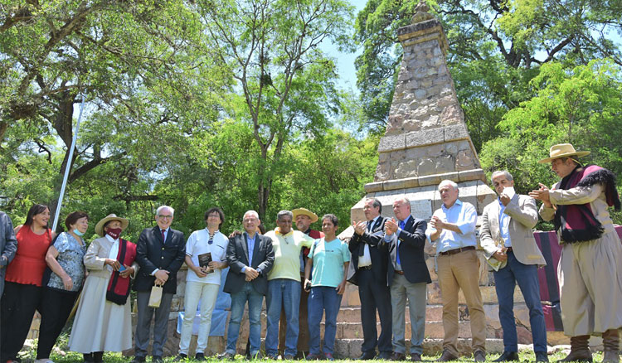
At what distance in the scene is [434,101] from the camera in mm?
7766

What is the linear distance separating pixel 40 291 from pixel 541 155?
14.5m

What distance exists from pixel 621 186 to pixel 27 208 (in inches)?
787

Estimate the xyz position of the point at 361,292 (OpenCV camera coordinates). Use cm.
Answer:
(54, 119, 501)

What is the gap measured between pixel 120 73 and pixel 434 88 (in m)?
6.74

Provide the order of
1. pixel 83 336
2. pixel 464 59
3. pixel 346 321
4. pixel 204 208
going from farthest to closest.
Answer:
1. pixel 464 59
2. pixel 204 208
3. pixel 346 321
4. pixel 83 336

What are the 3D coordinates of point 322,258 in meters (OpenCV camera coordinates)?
(0.13, 0.87, 5.25)

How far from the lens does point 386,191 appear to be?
7.64m

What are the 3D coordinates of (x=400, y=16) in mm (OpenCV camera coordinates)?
(3682, -6770, 19141)

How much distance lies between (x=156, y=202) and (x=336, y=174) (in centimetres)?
798

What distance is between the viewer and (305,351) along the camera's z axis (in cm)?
550

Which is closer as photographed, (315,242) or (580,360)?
(580,360)

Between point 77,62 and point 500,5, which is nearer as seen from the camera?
point 77,62

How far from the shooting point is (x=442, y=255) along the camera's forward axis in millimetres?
4648

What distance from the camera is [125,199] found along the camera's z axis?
18812 millimetres

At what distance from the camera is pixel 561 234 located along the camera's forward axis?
4105 mm

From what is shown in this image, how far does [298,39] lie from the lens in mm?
18469

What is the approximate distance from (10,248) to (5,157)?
45.9ft

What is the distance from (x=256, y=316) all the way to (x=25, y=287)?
2320mm

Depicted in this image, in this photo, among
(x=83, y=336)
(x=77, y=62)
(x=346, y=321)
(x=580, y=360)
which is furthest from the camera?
(x=77, y=62)

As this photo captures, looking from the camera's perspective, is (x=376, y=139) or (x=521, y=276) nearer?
(x=521, y=276)

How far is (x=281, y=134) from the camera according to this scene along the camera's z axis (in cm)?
1838

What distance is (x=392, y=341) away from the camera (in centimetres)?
506
